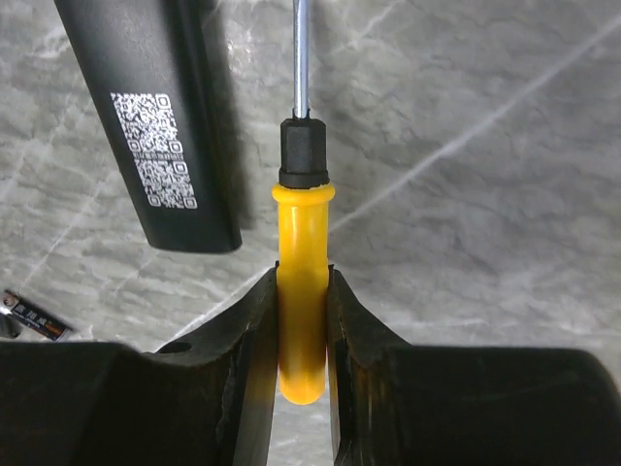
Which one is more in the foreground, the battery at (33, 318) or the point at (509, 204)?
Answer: the point at (509, 204)
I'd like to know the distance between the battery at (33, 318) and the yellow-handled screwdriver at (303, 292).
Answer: 182 mm
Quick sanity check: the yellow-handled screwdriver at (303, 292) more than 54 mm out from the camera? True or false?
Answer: true
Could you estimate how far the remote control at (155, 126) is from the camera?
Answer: 118 mm
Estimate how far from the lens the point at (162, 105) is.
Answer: 113 mm
